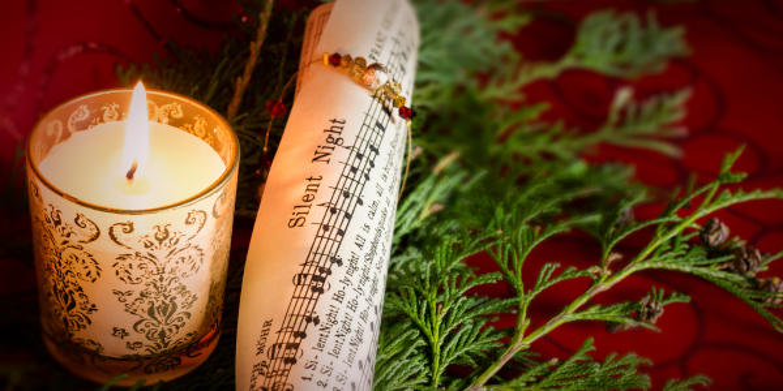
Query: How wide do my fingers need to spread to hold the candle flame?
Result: In reality, the candle flame is 0.6 centimeters wide.
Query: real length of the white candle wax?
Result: In real life, the white candle wax is about 4.9 centimeters long.
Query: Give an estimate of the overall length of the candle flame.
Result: The estimate for the length of the candle flame is 2.6 centimeters.
